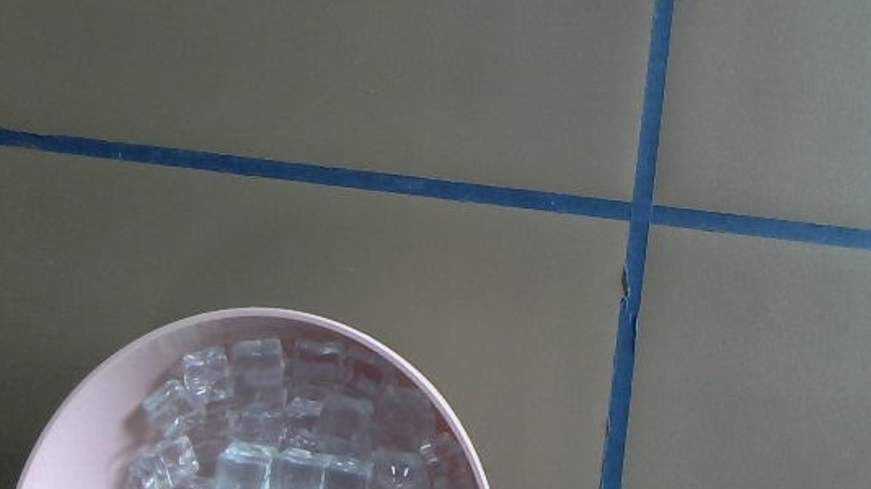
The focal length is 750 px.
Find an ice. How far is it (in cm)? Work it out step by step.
Location: (173, 408)
Endpoints: (157, 389), (189, 429)
Span in pixels = √((189 - 157)² + (429 - 389)²) = 51 px
Physical span ≈ 2.3 cm
Distance from the camera = focal length · physical span / span in pixels = 750 · 2.3 / 51 = 33.8 cm
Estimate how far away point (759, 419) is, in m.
0.380
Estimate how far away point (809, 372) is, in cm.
38.1
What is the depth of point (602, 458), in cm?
38.2
